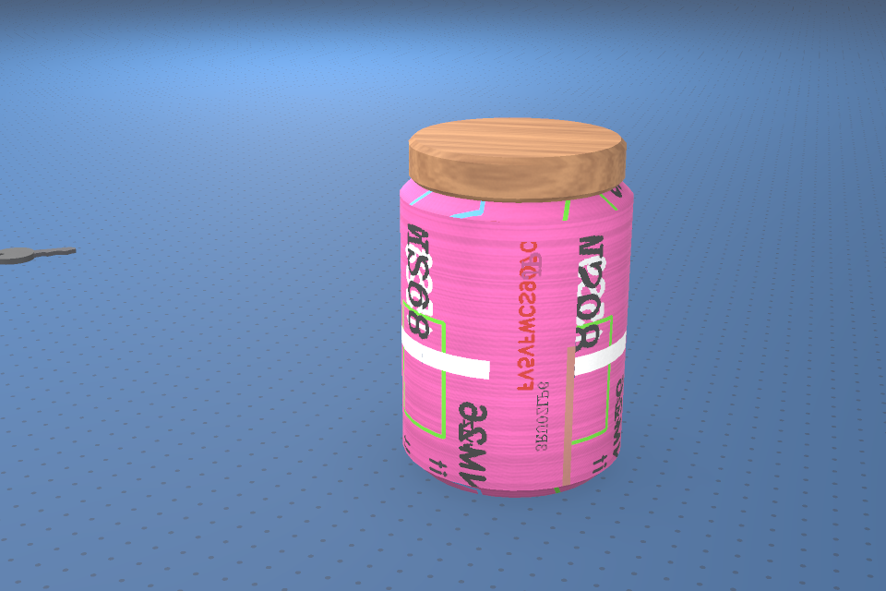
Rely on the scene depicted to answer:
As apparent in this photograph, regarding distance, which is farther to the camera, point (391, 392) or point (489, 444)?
point (391, 392)

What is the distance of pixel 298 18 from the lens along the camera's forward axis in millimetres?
2045

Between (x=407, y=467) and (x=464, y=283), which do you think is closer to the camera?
(x=464, y=283)

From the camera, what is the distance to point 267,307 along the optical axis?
60.8 cm

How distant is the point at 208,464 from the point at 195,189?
446mm

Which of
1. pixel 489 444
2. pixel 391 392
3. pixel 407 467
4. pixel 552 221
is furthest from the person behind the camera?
pixel 391 392

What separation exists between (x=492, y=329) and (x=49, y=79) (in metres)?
1.116

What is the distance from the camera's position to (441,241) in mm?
388

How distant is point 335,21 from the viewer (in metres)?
1.999

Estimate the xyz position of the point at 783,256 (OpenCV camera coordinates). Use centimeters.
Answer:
(20.1, -2.3, 69.4)

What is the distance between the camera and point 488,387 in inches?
15.61

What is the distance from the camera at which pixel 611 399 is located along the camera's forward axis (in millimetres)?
415

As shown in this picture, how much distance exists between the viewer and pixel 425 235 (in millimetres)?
393

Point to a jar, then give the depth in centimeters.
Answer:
[514,303], 38.5 centimeters

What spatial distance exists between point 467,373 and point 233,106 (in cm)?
85.1

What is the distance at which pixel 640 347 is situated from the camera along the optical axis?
55.3 cm

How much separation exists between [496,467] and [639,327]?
19.6cm

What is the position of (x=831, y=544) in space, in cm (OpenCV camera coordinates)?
(12.7, 8.2, 38.5)
